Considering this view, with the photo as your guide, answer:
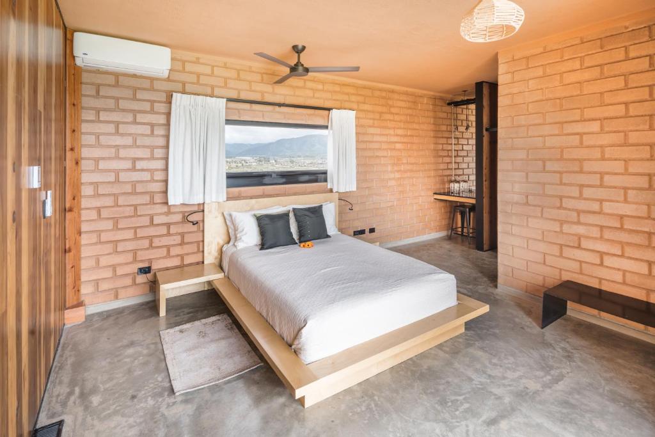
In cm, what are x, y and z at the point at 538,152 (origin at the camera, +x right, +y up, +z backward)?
(221, 69, -343)

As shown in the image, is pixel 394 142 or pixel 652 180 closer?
pixel 652 180

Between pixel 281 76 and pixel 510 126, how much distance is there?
2894 millimetres

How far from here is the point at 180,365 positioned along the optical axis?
2498mm

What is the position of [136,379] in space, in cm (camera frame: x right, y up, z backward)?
(-136, -115, -234)

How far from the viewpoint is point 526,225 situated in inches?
142

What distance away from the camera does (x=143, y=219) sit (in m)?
3.62

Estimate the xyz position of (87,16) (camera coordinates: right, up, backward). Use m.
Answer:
(-2.08, 1.76, -2.86)

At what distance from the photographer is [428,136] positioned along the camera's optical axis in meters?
6.21

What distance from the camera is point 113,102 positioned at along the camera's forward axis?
11.0 ft

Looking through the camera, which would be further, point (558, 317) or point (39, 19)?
point (558, 317)

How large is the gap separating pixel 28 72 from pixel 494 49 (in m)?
4.15

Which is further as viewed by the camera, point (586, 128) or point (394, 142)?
point (394, 142)

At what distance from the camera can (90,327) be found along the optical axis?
309 cm

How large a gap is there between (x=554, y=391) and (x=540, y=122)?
2.57 metres

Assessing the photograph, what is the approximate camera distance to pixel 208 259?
3.97 metres

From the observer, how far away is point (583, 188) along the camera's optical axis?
10.3 ft

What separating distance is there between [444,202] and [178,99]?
5.13m

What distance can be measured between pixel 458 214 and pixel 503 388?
5066mm

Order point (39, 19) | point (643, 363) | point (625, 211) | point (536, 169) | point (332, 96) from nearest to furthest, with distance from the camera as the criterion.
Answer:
1. point (39, 19)
2. point (643, 363)
3. point (625, 211)
4. point (536, 169)
5. point (332, 96)

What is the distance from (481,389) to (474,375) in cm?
15

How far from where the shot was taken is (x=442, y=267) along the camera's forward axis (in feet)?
15.7

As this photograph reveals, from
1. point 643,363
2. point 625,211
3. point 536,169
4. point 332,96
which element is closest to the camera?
point 643,363
